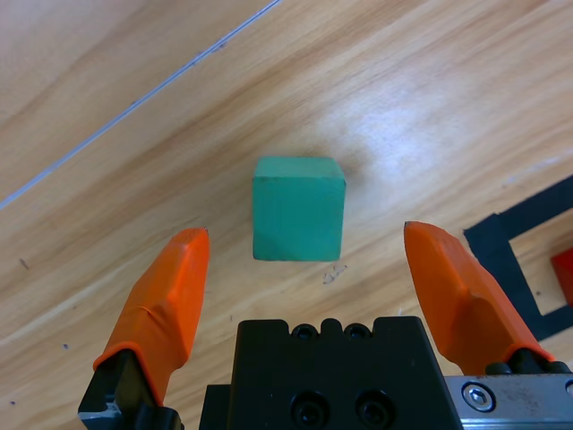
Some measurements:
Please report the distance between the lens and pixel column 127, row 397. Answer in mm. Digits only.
76

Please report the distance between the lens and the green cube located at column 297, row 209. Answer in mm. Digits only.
154

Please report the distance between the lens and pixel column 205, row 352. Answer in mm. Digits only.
235

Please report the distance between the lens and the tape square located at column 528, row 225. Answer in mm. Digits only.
200

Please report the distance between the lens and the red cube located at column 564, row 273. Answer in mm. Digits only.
204

